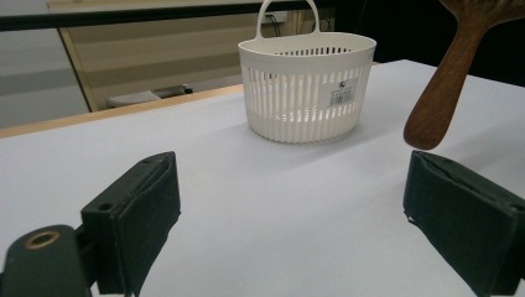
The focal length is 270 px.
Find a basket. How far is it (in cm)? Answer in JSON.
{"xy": [305, 71], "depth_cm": 26.1}
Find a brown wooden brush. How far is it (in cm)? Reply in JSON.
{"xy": [478, 14], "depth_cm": 19.7}
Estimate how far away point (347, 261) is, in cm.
18.0
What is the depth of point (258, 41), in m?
0.329
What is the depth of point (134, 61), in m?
1.274
